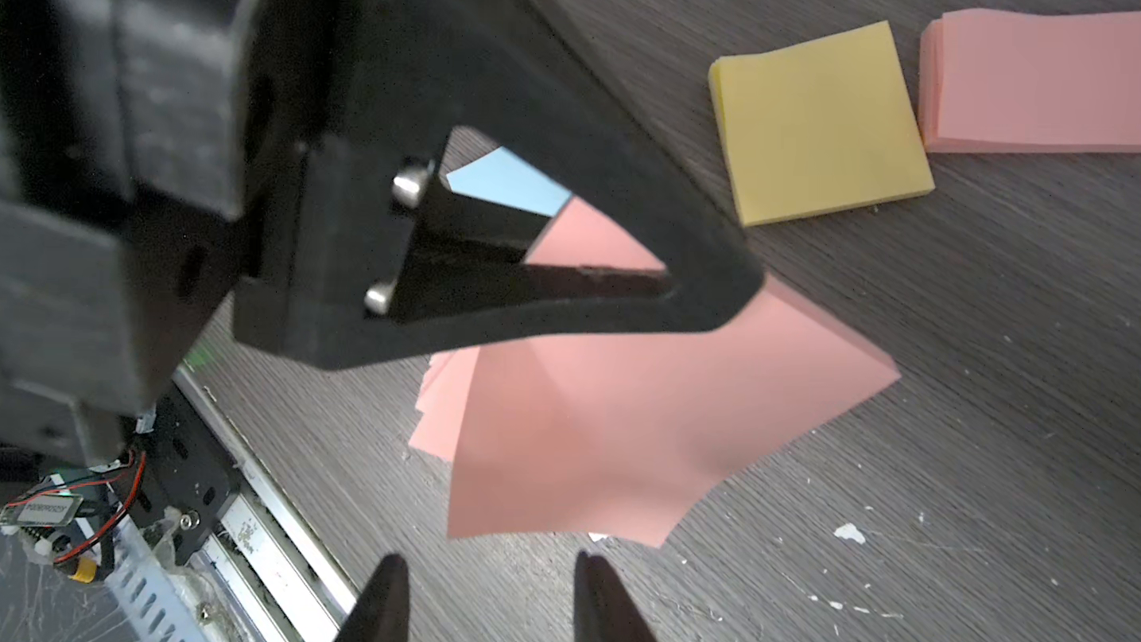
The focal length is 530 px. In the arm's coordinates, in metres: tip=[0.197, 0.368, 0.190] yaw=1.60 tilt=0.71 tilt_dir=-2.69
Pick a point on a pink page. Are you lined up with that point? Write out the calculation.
Pink page: at (1030, 83)
Going straight down, the gripper lands at: (562, 520)
Offset right in the image ≈ 0.164 m
Offset up in the image ≈ 0.142 m
Image right, in the arm's axes = (cos(yaw), sin(yaw)) = (cos(1.60), sin(1.60)) = (-0.029, 1.000)
Image up, in the arm's axes = (-sin(yaw), cos(yaw)) = (-1.000, -0.029)
Move = offset right × image right + offset up × image up = 0.164 × (-0.029, 1.000) + 0.142 × (-1.000, -0.029) = (-0.147, 0.160) m
Goal = tip + move = (0.197, 0.368) + (-0.147, 0.160) = (0.050, 0.528) m
Length of the move = √((-0.147)² + 0.160²) = 0.217 m
Lined up (within 0.02 m)? 0.217 ≥ 0.02, so no
